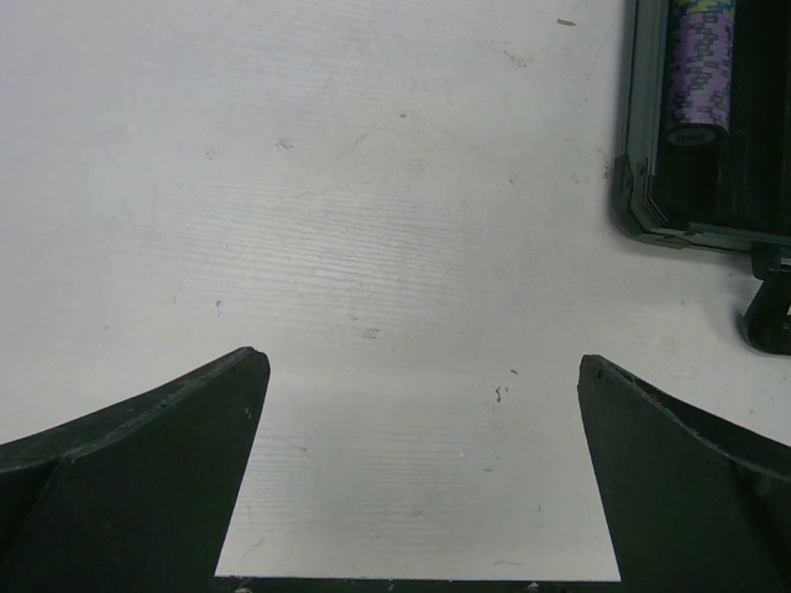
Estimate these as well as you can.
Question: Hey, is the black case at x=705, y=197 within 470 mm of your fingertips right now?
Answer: yes

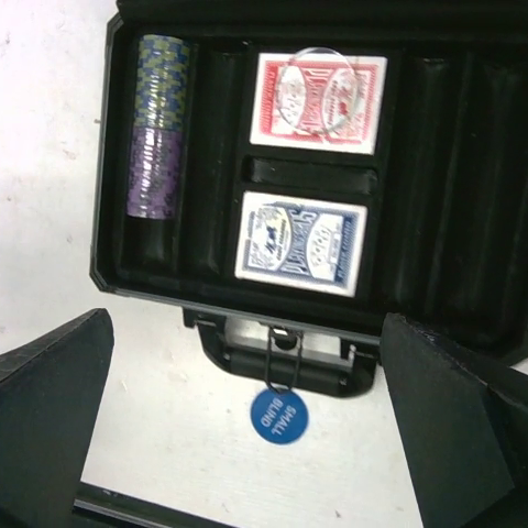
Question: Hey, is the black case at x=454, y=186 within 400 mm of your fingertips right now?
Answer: yes

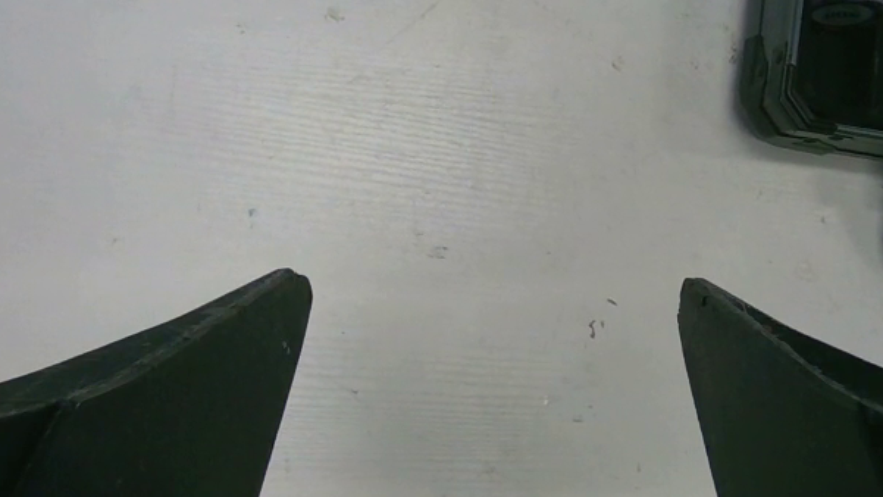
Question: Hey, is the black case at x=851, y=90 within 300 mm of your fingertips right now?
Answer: yes

